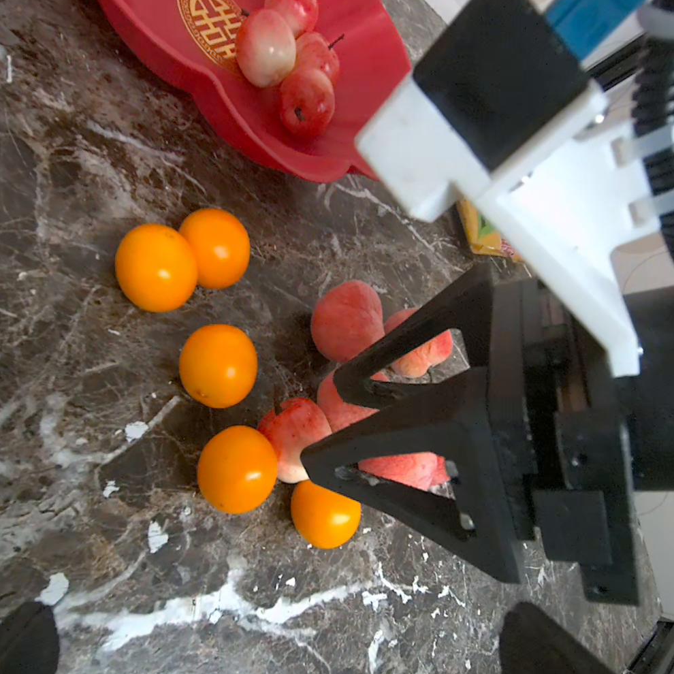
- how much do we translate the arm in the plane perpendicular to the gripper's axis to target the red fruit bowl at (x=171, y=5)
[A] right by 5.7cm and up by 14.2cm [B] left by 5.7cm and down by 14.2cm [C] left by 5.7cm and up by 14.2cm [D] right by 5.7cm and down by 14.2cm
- [C]
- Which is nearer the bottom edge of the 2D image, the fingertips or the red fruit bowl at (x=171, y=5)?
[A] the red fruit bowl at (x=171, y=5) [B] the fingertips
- [B]
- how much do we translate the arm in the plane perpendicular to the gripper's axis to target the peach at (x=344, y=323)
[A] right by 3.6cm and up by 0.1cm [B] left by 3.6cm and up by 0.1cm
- [A]
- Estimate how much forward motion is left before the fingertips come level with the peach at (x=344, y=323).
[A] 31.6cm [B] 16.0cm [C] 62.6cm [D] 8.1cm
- [B]
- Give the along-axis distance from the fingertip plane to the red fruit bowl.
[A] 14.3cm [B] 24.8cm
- [B]
